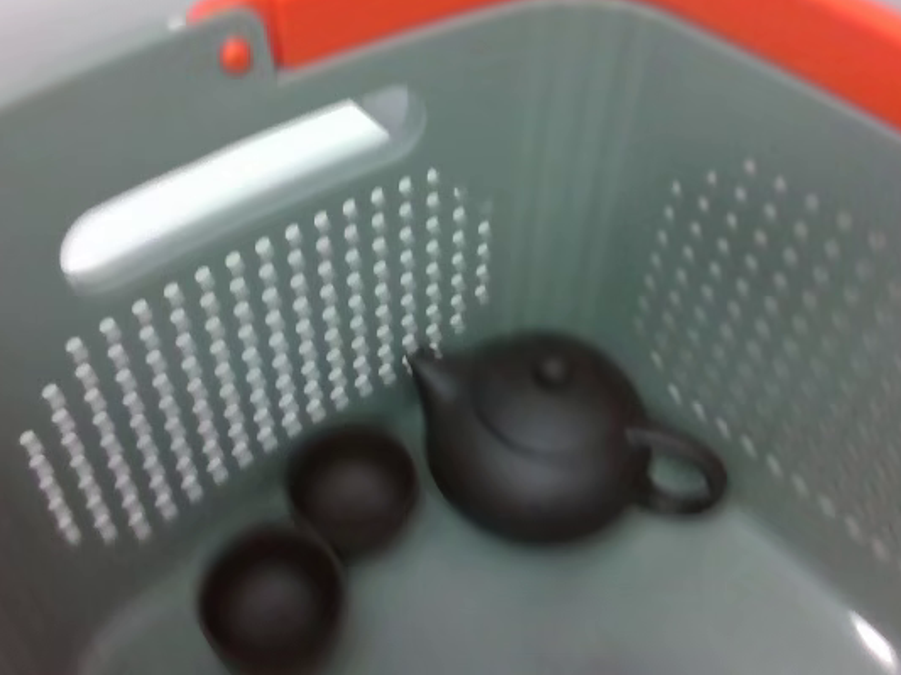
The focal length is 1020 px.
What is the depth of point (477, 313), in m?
0.392
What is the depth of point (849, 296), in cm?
30.1
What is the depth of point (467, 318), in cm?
39.0
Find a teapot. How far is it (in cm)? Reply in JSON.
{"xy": [543, 442], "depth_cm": 35.0}
